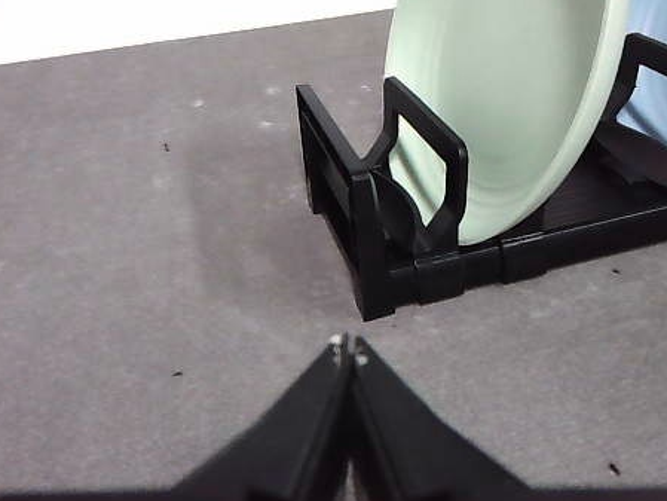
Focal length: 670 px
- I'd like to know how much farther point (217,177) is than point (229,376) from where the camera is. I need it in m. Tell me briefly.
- The front-to-back separation from point (229,376) back to point (217,177) is 0.154 metres.
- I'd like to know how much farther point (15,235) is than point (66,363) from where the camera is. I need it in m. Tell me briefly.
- The front-to-back separation from point (66,363) back to point (15,235) is 0.099 metres.
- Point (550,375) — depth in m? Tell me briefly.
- The camera is separated from point (550,375) by 0.288 metres.
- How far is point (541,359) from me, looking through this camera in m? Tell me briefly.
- Seen from the camera, point (541,359) lies at a depth of 0.296 metres.
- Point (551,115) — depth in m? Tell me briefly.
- Point (551,115) appears at a camera distance of 0.298 metres.
